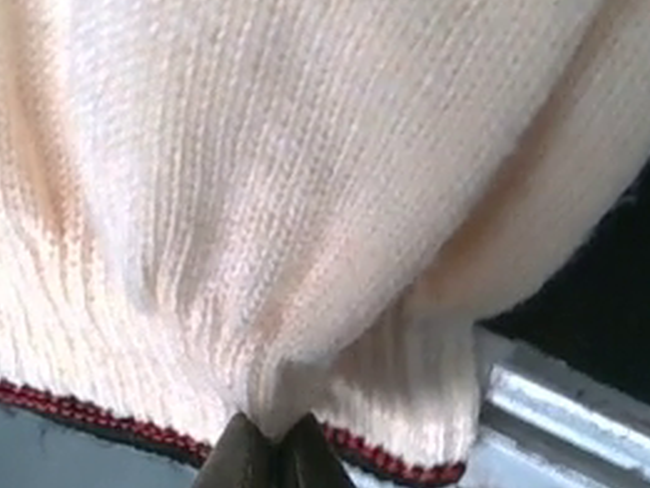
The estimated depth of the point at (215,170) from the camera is 104mm.
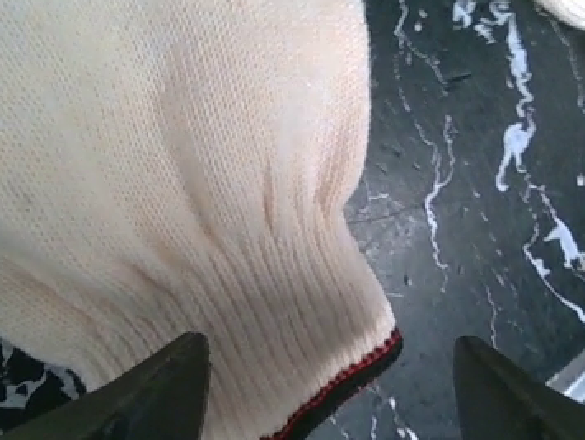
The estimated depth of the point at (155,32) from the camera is 145mm.
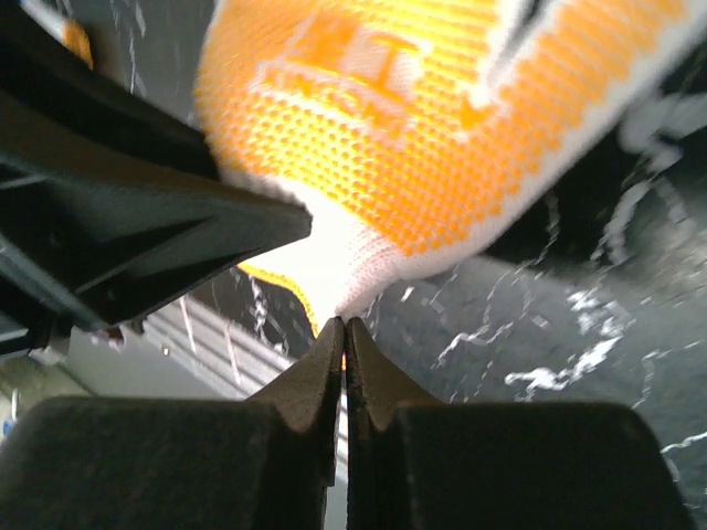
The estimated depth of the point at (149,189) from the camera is 122mm.
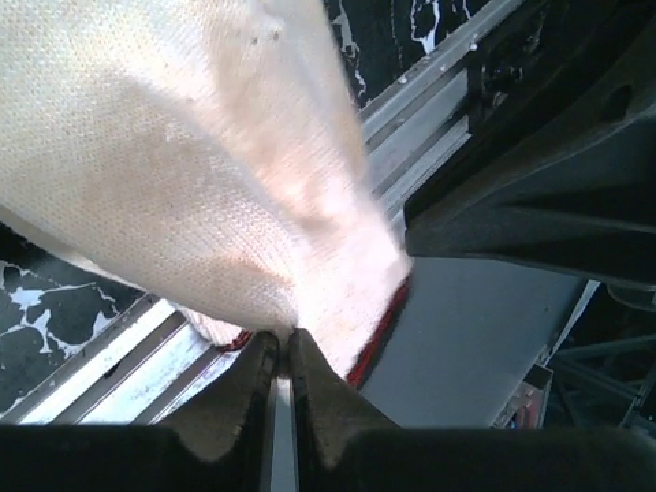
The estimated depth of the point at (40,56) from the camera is 113mm.
